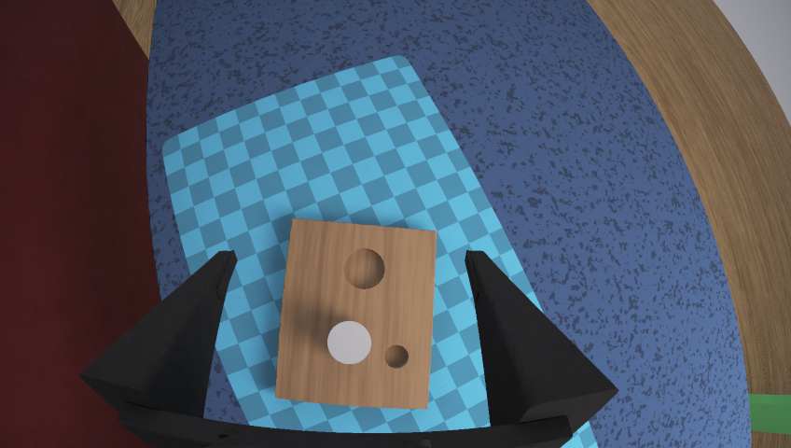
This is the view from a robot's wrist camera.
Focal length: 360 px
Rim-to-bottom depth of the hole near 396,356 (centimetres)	0.8
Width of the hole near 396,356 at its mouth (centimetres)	2.0
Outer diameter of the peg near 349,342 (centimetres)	3.4
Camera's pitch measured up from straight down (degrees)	17
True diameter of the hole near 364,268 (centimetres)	3.6
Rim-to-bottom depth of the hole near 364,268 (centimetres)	0.7
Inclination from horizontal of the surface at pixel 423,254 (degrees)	0
